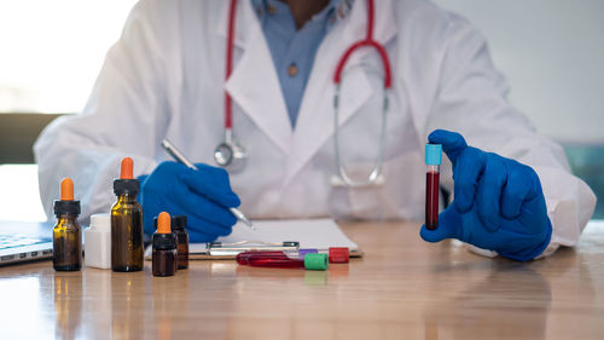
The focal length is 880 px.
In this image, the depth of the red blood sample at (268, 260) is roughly 0.827 m.
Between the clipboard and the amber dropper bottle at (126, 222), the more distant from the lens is the clipboard.
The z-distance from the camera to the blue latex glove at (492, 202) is 0.804 m.
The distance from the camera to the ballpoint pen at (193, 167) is 0.967 m.
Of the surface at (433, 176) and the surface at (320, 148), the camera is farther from the surface at (320, 148).
